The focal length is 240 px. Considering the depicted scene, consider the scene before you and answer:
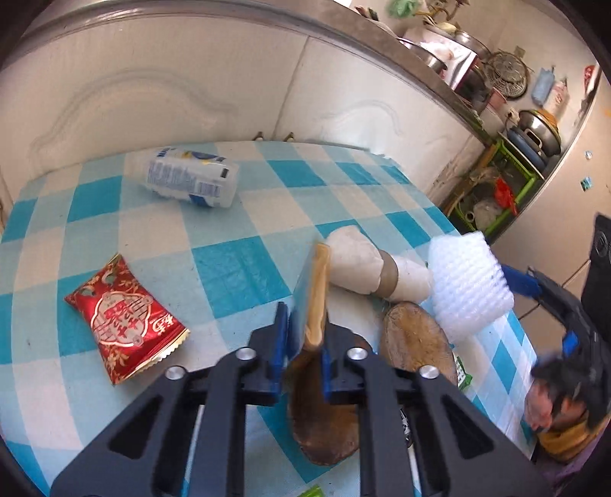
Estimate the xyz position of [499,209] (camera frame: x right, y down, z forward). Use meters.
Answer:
(1.057, -0.219, 0.911)

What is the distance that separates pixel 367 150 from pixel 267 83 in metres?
0.278

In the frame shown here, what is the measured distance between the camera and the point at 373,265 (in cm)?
15.9

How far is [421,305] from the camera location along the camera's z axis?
0.642 ft

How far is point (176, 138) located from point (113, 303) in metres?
0.219

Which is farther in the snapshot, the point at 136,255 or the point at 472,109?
the point at 472,109

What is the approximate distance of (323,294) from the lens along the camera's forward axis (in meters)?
0.097

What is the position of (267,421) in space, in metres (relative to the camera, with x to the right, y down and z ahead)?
(-0.018, 0.092, 0.100)

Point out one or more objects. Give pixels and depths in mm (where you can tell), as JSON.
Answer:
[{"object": "white foam fruit net", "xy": [467, 283]}, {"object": "thin gold-brown packet", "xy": [315, 298], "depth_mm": 95}, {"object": "checked desk", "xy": [236, 268], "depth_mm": 159}, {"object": "small white bottle", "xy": [191, 182], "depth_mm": 157}, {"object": "red snack wrapper", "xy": [124, 319], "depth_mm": 92}]

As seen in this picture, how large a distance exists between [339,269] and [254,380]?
99mm

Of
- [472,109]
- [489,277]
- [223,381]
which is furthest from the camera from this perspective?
[472,109]

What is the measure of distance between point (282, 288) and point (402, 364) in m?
0.095

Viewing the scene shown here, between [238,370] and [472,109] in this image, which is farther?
[472,109]

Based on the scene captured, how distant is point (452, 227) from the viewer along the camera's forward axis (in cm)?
33.9

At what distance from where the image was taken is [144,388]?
87 millimetres

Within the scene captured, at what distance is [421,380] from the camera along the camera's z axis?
0.199ft

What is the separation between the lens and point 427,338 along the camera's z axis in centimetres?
13.9

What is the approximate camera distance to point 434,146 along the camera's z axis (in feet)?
1.906
